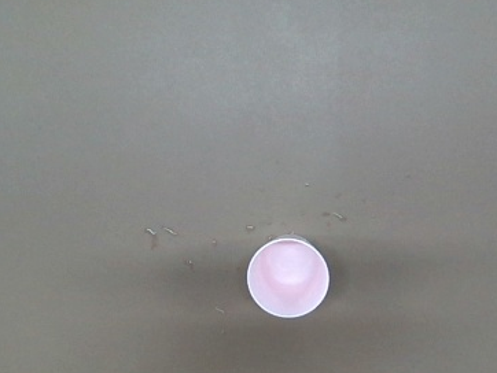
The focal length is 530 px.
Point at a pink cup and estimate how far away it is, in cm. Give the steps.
Position in the image: (287, 273)
Opposite edges: (260, 306), (316, 250)
Apparent size = sqrt((316 - 260)^2 + (306 - 250)^2) = 79 px
True size ≈ 8.4 cm
Distance = focal length * true size / apparent size = 530 * 8.4 / 79 = 56.4 cm
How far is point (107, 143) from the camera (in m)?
0.563
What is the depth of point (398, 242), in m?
0.573
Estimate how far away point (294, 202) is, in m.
0.569
